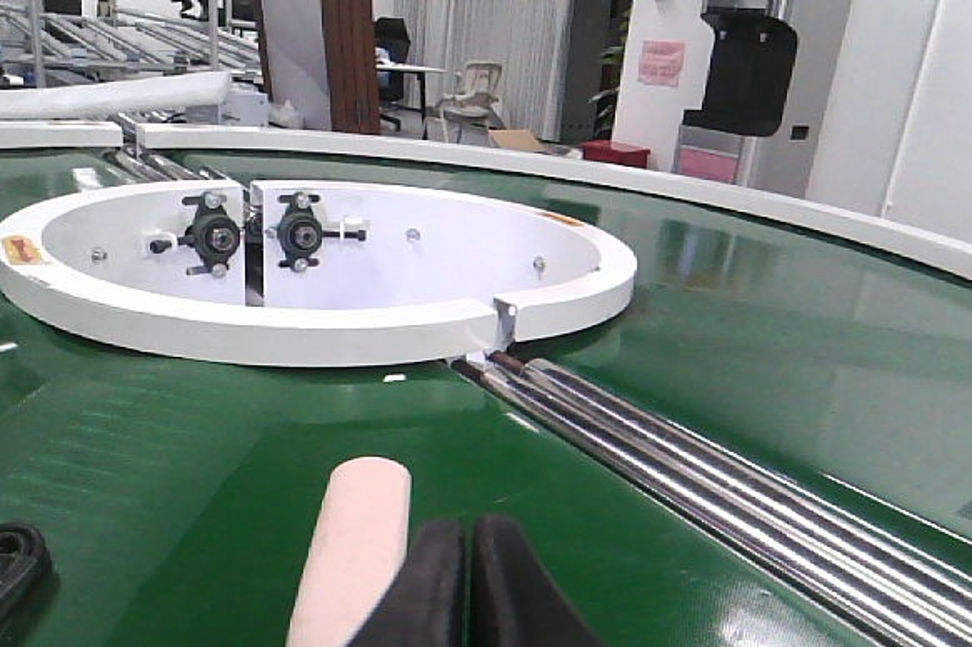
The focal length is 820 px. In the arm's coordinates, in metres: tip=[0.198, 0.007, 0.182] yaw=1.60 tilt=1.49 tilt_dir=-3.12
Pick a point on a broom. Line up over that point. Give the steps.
Broom: at (350, 552)
Spot straight below the gripper: below the picture
Error right in the picture ≈ -0.031 m
Error up in the picture ≈ 0.164 m
Picture right, in the arm's axes = (cos(yaw), sin(yaw)) = (cos(1.60), sin(1.60)) = (-0.029, 1.000)
Picture up, in the arm's axes = (-sin(yaw), cos(yaw)) = (-1.000, -0.029)
Move = error right * picture right + error up * picture up = -0.031 * (-0.029, 1.000) + 0.164 * (-1.000, -0.029) = (-0.163, -0.036) m
New position = tip + move = (0.198, 0.007) + (-0.163, -0.036) = (0.035, -0.029) m
Length of the move = sqrt((-0.163)^2 + (-0.036)^2) = 0.167 m
Already lined up (within 0.02 m)? 0.167 >= 0.02, so no
